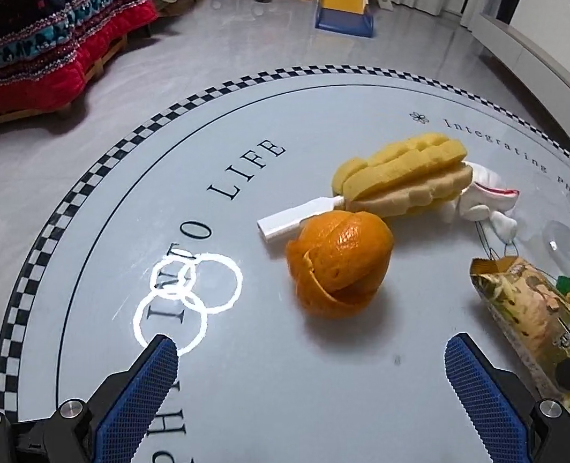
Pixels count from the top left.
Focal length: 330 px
In the real scene, the point at [88, 281] and the point at [413, 27] are separated by two thousand nine hundred two millimetres, point to point.
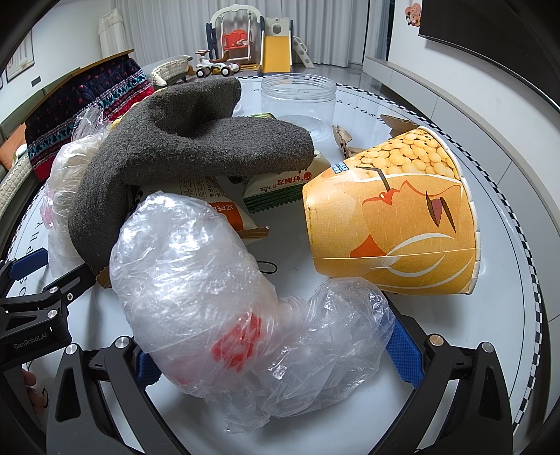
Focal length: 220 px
In the real scene, the point at [448, 229] and the point at [105, 274] are separated by one hundred fifty-seven millimetres, point to point.
